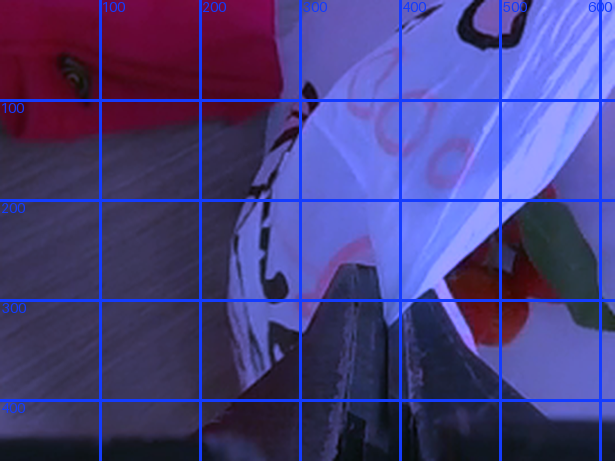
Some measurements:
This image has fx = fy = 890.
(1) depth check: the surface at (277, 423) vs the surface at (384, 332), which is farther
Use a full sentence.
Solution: Checking the surface at (277, 423) against the surface at (384, 332), the farther from the camera turns out to be the surface at (384, 332).
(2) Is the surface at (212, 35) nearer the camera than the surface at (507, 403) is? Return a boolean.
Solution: False
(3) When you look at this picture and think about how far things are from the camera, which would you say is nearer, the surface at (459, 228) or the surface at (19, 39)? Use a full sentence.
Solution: From the camera's viewpoint, the closer of the surface at (459, 228) and the surface at (19, 39) is the surface at (459, 228).
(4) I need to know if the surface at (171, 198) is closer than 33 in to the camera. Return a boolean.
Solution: True
